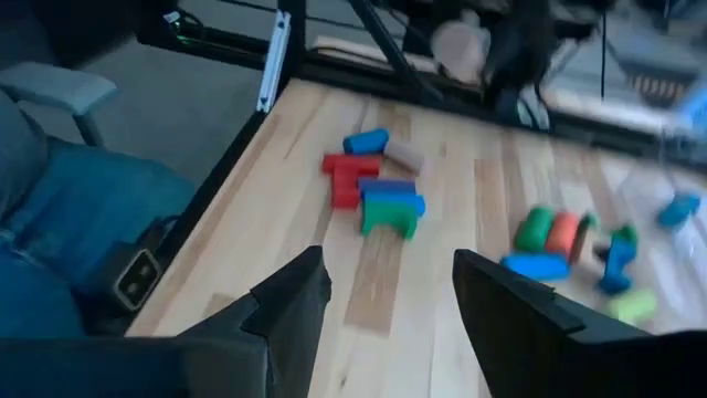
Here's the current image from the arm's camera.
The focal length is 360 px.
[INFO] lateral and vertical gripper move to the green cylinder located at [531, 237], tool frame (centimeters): 19.1 right; 13.4 down
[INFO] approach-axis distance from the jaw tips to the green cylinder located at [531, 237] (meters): 0.284
